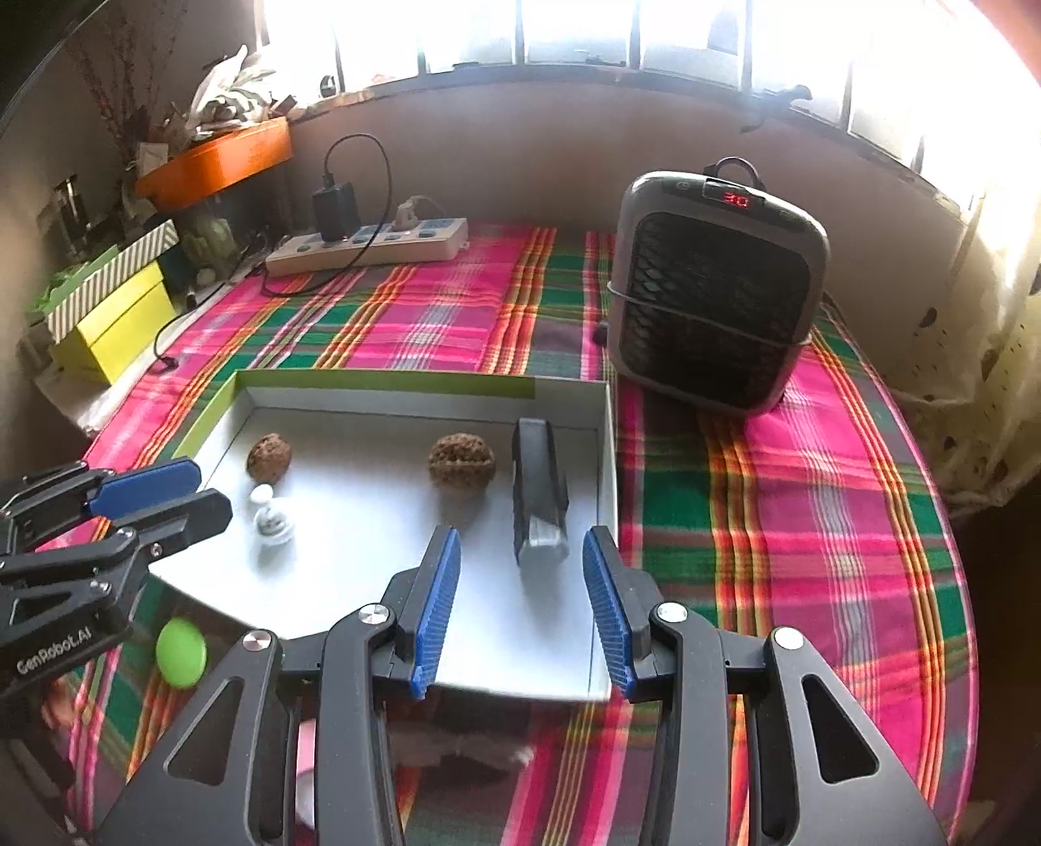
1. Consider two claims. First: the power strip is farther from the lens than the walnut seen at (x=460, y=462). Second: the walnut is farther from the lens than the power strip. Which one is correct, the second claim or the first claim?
the first claim
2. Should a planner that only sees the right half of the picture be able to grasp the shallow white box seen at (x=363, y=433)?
no
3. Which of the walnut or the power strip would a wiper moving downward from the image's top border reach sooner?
the power strip
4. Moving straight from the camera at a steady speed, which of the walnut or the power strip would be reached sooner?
the walnut
